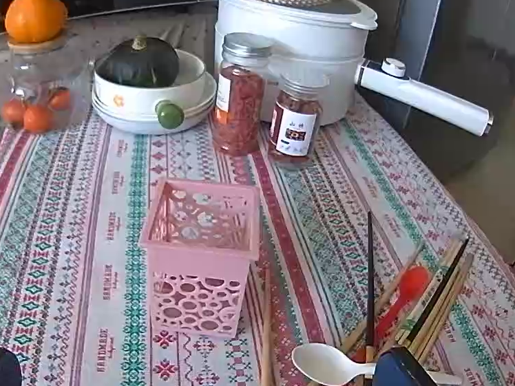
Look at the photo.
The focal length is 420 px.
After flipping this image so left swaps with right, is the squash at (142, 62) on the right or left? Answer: Right
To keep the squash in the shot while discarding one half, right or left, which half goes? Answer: Right
